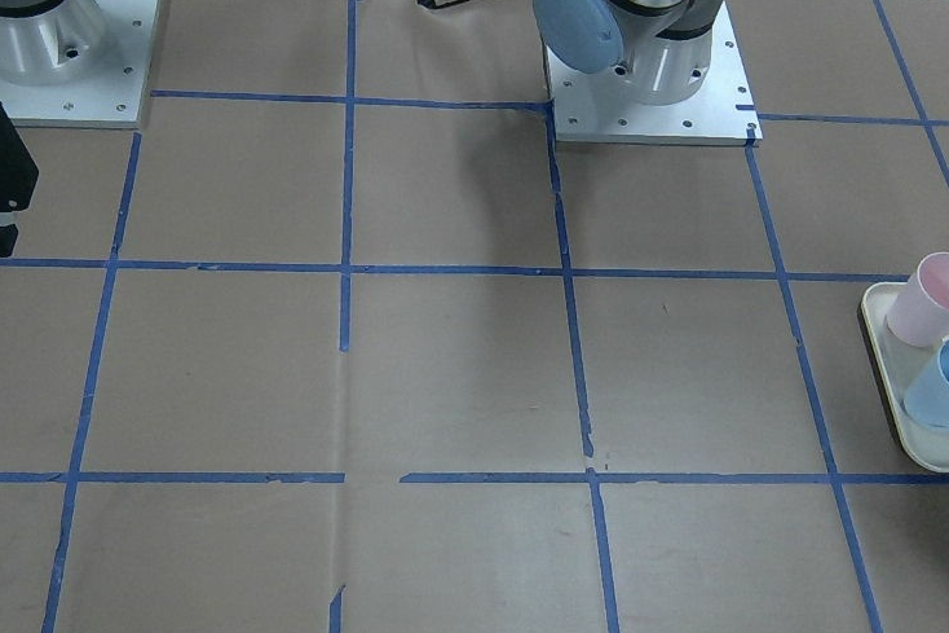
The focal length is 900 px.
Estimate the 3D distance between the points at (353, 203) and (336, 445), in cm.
29.4
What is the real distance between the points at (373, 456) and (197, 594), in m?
0.20
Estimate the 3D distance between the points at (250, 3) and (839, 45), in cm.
77.1
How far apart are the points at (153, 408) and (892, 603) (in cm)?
71.4
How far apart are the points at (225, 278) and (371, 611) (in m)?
0.38
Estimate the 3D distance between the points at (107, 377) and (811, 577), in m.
0.70
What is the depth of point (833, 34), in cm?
119.4
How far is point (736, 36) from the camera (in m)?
1.17
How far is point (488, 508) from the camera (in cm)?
84.2
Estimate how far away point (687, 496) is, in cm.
86.1
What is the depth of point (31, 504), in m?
0.83
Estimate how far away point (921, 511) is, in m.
0.86
